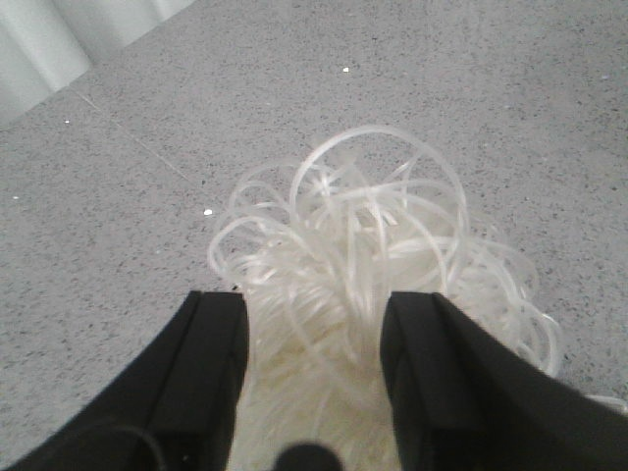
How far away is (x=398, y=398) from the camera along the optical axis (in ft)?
0.318

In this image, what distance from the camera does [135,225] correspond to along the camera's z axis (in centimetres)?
33.7

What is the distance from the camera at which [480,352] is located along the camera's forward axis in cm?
8.5

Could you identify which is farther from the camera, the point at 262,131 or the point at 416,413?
the point at 262,131

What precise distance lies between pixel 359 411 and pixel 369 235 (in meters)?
0.064

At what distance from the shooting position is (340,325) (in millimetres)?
176

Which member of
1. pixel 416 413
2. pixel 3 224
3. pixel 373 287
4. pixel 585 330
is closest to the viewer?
pixel 416 413

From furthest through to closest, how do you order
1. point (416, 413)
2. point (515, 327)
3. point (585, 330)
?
1. point (585, 330)
2. point (515, 327)
3. point (416, 413)

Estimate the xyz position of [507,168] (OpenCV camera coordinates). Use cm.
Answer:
(12.3, -2.9, 30.9)

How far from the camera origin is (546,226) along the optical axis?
27.9 cm

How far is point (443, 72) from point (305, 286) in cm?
25.8

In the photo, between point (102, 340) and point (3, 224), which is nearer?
point (102, 340)

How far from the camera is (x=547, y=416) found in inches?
2.65

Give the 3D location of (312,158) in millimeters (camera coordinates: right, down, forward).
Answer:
(-2, -39, 336)

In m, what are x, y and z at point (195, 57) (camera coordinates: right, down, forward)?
(-0.111, -0.146, 0.452)

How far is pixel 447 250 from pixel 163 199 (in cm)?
22.7

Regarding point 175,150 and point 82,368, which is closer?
point 82,368

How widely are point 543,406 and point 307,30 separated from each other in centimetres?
42.4

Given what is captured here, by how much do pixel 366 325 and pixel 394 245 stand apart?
0.110 ft

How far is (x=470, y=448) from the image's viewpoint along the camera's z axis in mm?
77

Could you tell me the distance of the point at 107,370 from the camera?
10.81 inches

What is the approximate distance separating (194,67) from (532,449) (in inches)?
17.12

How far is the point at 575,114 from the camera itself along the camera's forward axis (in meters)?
0.326
